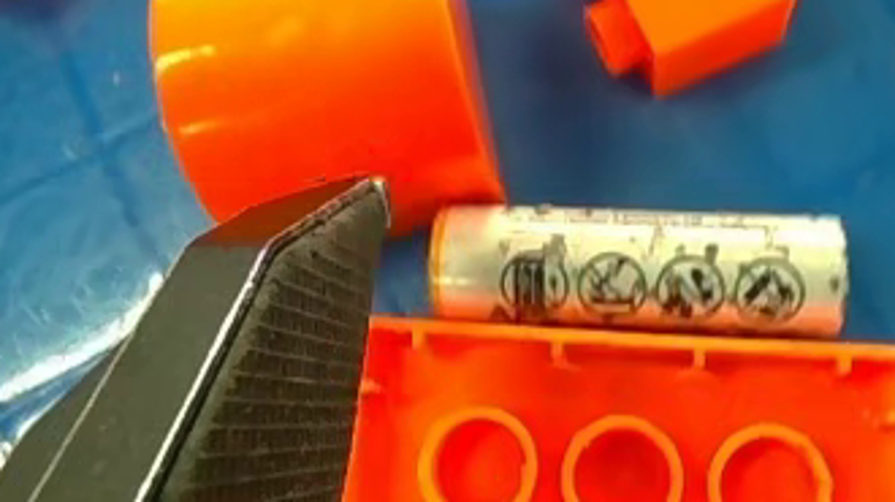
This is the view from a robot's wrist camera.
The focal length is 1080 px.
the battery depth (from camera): 12.7 cm.
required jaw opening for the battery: 1.3 cm.
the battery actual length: 4.9 cm.
